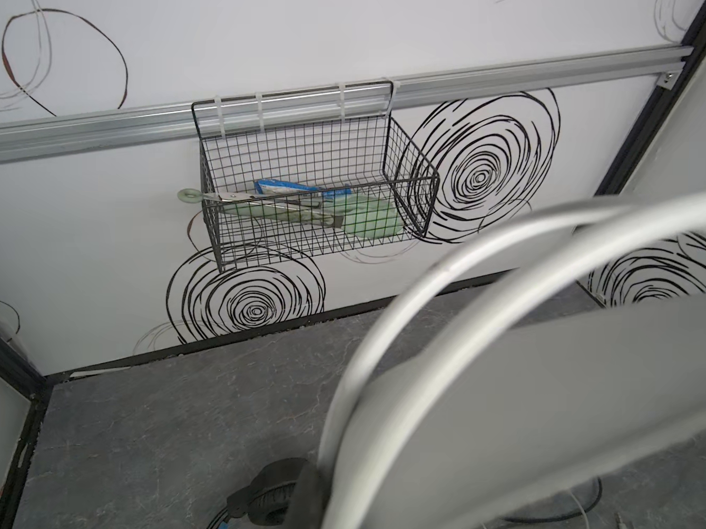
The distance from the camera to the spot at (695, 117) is 64.8 cm.
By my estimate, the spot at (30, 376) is 61.4 cm from the camera.
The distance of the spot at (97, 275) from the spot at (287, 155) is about 38.1 cm.
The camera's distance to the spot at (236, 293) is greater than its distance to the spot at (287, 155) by 17.7 cm.
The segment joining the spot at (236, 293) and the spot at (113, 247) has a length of 22.5 cm.
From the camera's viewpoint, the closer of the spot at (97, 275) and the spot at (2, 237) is the spot at (2, 237).
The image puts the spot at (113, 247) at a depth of 54.9 cm.
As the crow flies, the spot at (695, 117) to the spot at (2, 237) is 112.5 cm.
